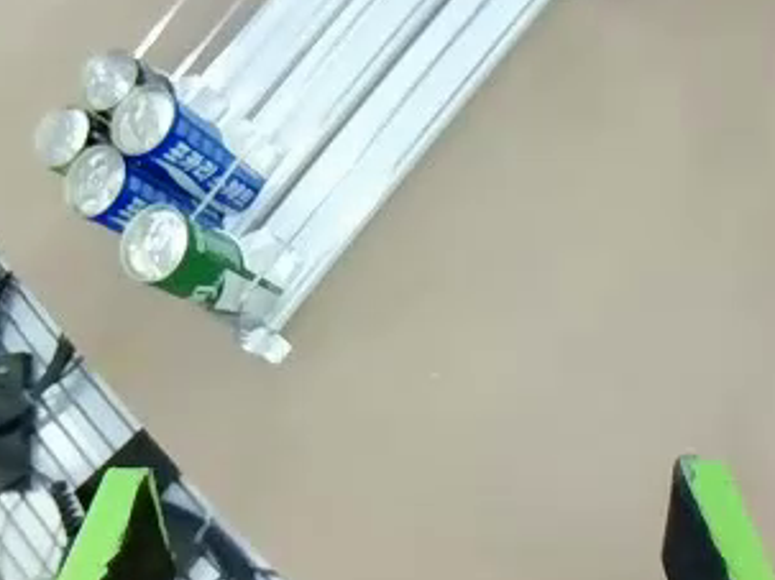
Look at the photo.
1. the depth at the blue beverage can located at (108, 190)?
23.7 in
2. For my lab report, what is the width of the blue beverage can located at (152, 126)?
2.0 in
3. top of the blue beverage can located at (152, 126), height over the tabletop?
5.8 in
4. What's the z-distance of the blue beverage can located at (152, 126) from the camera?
23.9 in
